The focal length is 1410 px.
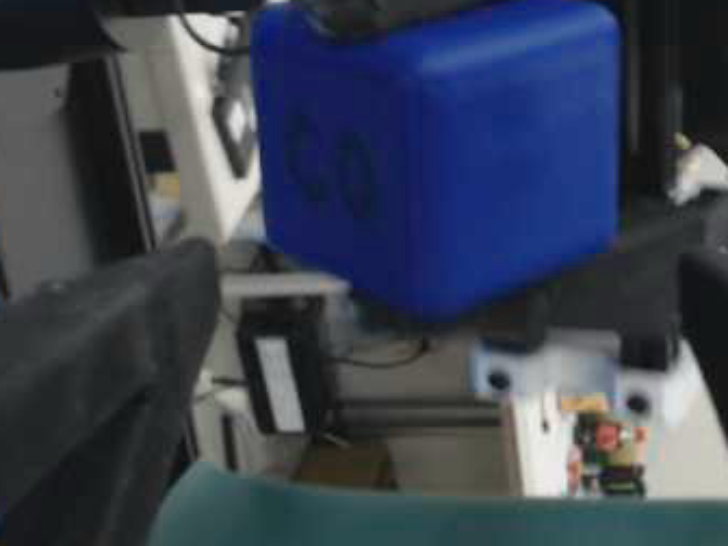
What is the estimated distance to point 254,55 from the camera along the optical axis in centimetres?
19.8

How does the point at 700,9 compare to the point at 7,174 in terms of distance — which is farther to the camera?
the point at 7,174

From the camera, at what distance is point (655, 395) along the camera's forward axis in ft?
0.859

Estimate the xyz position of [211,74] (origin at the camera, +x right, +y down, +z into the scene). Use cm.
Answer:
(-11.4, -14.9, 106.4)

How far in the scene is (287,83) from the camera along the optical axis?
7.56 inches

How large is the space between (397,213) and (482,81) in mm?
20

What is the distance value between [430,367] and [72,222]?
2602mm

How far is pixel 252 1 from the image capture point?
61.5 cm

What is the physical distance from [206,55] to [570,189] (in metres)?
0.885

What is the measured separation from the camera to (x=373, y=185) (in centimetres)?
18.2

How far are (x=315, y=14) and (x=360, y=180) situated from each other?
0.074 ft

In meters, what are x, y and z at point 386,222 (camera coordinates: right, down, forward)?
(0.003, -0.007, 0.183)

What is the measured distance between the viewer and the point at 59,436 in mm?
116

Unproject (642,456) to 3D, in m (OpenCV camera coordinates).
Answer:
(0.633, 0.418, 3.199)

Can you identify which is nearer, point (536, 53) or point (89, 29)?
point (536, 53)

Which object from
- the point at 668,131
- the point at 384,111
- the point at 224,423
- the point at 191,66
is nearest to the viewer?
the point at 384,111

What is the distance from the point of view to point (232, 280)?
243.1 cm

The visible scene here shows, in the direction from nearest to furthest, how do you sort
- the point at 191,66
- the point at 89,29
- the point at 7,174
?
the point at 89,29, the point at 7,174, the point at 191,66

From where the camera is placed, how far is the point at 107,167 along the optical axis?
79.9cm

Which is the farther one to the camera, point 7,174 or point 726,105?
point 7,174

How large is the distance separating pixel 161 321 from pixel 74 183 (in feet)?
2.123

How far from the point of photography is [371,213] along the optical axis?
7.28 inches

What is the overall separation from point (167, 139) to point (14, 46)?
0.420m
